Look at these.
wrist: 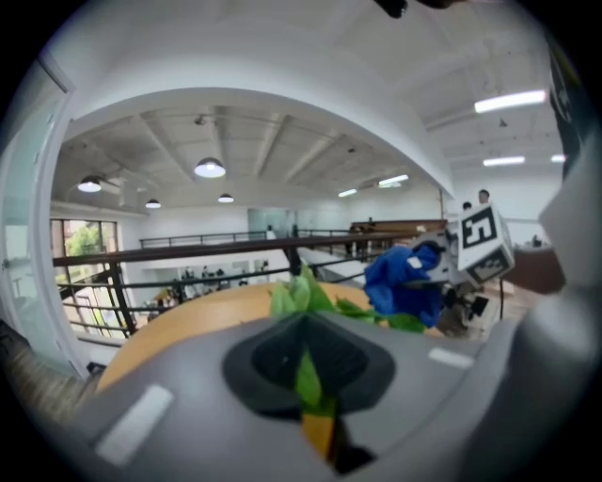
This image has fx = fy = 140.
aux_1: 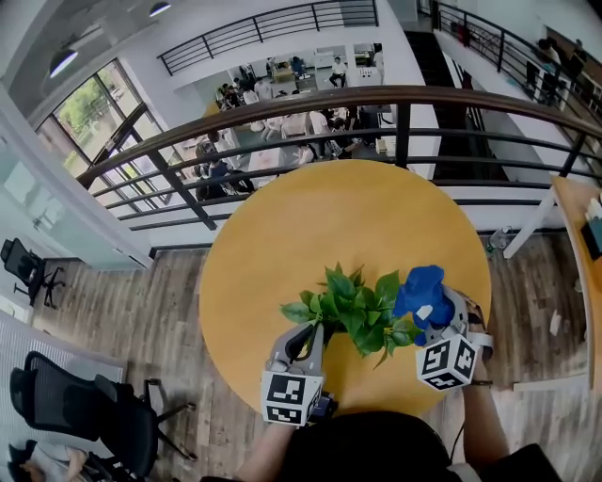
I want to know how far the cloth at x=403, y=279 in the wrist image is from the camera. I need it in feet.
0.7 feet.
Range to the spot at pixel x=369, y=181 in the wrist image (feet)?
19.5 feet.
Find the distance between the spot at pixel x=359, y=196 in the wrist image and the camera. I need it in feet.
23.1 feet.
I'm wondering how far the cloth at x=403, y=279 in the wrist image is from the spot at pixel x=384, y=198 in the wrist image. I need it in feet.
23.7 feet.
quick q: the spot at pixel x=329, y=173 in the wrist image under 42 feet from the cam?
Yep.
